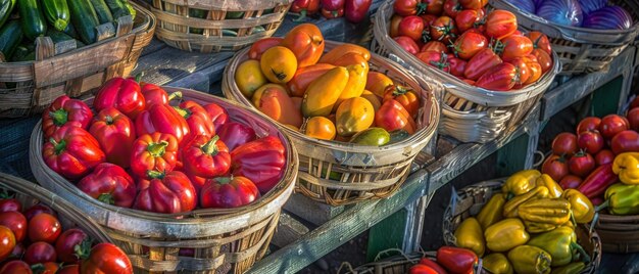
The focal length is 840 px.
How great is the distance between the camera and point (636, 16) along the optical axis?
175 inches

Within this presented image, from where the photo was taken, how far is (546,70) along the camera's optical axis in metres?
3.58

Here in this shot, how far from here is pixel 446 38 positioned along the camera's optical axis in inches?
141

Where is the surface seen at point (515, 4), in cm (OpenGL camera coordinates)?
(95, 64, -404)

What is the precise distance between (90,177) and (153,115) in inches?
11.9

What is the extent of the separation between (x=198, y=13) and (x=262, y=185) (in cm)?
96

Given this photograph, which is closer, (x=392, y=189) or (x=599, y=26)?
(x=392, y=189)

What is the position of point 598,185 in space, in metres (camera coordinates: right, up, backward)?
(1.25, -0.22, -3.76)

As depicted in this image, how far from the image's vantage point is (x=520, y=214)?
3451 millimetres

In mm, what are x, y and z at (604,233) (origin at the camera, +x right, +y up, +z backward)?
(1263, -427, -3709)

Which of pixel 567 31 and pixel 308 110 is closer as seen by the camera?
pixel 308 110

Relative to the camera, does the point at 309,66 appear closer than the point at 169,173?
No

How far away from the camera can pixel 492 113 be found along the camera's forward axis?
330 centimetres

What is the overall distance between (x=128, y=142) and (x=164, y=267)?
0.41 meters

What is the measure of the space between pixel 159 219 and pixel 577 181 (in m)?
2.34

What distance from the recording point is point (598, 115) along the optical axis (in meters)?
4.76

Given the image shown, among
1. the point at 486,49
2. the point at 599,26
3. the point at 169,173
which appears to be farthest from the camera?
the point at 599,26

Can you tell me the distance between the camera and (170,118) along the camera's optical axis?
2404mm

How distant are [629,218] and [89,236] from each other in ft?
8.34

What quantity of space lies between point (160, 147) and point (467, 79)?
1.57 meters

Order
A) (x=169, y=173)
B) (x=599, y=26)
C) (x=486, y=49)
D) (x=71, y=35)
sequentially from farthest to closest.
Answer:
(x=599, y=26) → (x=486, y=49) → (x=71, y=35) → (x=169, y=173)

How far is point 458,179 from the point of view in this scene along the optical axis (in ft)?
15.1

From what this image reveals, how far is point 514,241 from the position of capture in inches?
134
